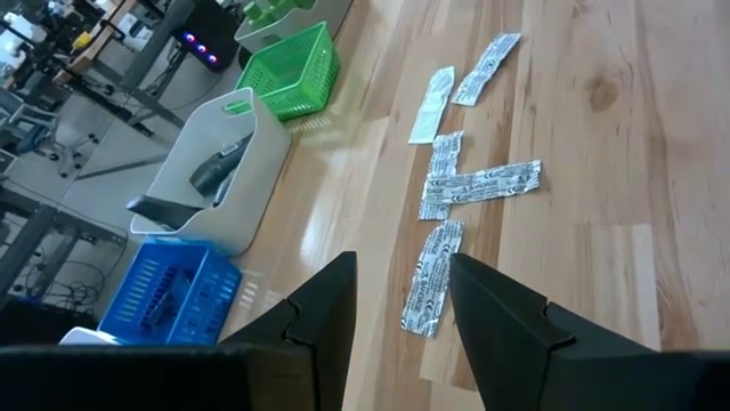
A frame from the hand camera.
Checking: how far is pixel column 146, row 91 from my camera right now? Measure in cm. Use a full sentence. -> The distance from the camera to pixel column 146, row 91 is 334.1 cm.
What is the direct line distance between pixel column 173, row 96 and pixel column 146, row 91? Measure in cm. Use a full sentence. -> The vector from pixel column 173, row 96 to pixel column 146, row 91 has a length of 51.1 cm.
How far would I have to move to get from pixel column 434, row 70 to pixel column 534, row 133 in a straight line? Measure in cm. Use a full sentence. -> The distance separating pixel column 434, row 70 and pixel column 534, row 133 is roughly 15.1 cm.
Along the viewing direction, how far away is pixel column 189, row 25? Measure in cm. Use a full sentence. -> The photo places pixel column 189, row 25 at a depth of 333.7 cm.
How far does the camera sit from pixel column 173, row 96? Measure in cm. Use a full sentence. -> Measured from the camera, pixel column 173, row 96 is 384.1 cm away.
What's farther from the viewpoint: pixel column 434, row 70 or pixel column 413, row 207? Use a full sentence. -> Ranking pixel column 434, row 70 and pixel column 413, row 207 by depth, the farther comes out as pixel column 434, row 70.
